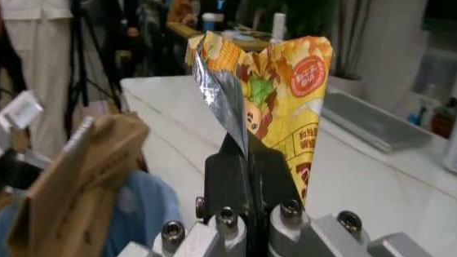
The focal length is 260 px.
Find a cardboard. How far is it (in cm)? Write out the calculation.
Location: (60, 226)
Edge pixels: (22, 203), (105, 236)
Size in pixels = sqrt((105 - 22)^2 + (236 - 203)^2) = 89 px
Real size: about 9.5 cm
Distance from the camera = focal length * real size / size in pixels = 260 * 9.5 / 89 = 27.8 cm
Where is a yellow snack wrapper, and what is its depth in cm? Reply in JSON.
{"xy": [283, 79], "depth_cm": 12.9}
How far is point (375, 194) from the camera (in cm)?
48.2
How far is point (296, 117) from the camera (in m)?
0.126
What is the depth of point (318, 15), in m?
2.880
